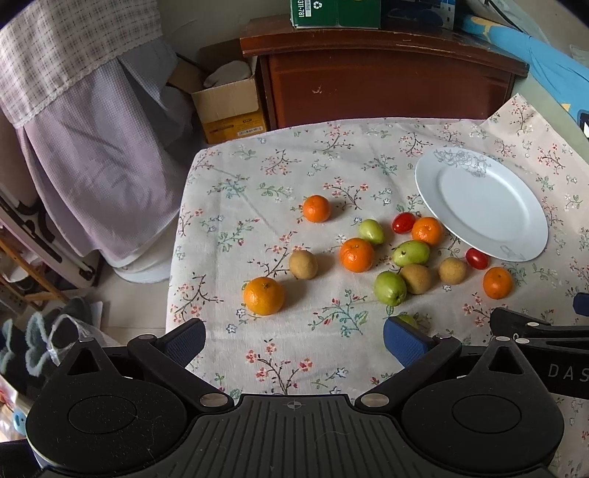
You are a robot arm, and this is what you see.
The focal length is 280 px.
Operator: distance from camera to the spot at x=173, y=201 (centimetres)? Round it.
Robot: 53
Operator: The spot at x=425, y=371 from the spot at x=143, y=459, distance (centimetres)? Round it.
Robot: 8
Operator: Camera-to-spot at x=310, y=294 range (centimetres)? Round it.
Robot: 25
